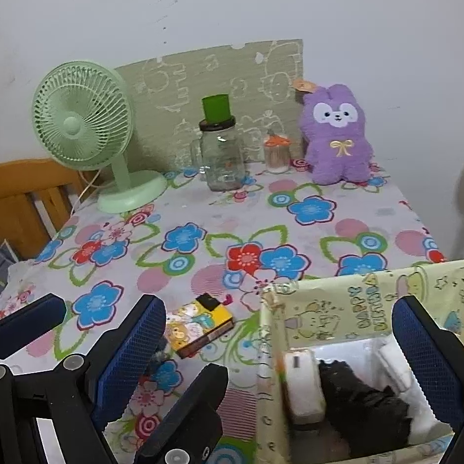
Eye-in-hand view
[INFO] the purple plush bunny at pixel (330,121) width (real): 4.7 in
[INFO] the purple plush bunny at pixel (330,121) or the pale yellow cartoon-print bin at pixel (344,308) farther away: The purple plush bunny
